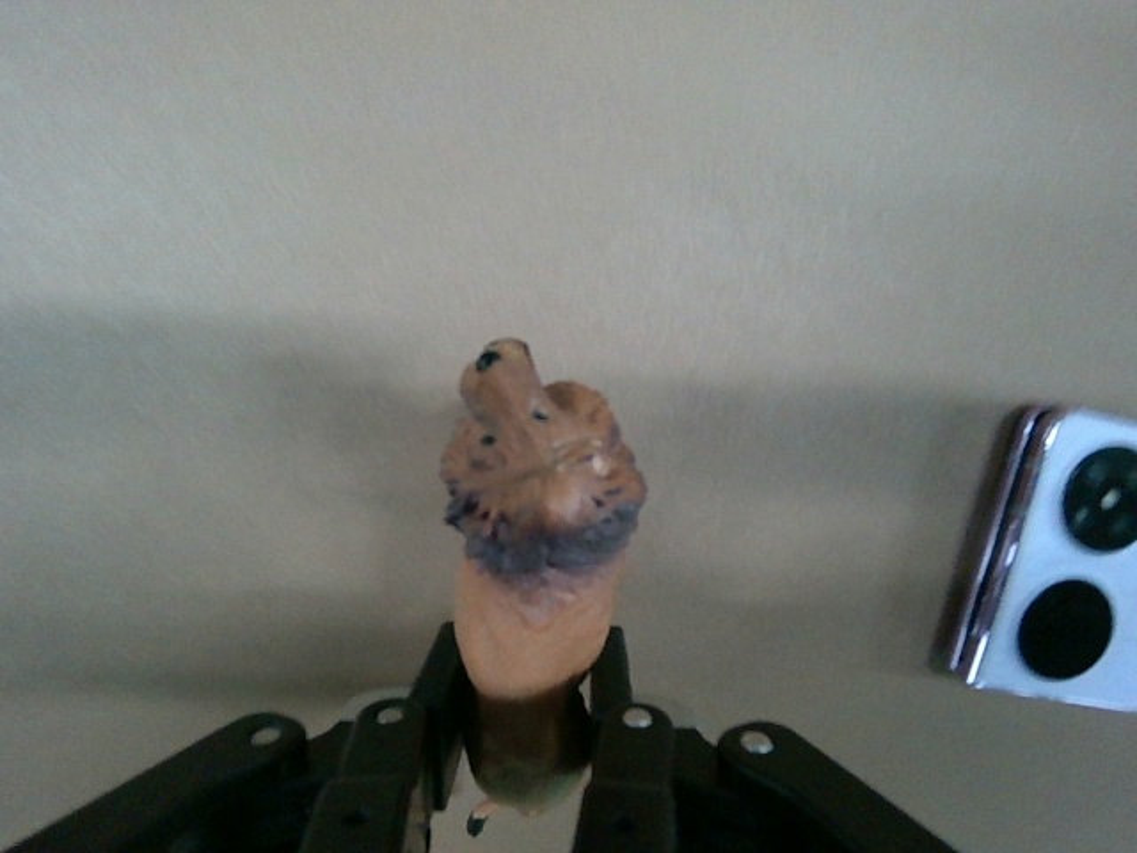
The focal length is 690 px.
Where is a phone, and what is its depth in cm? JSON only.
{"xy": [1040, 612], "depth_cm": 19.4}
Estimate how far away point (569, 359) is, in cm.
17.9
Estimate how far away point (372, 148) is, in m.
0.164
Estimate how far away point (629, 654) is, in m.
0.195
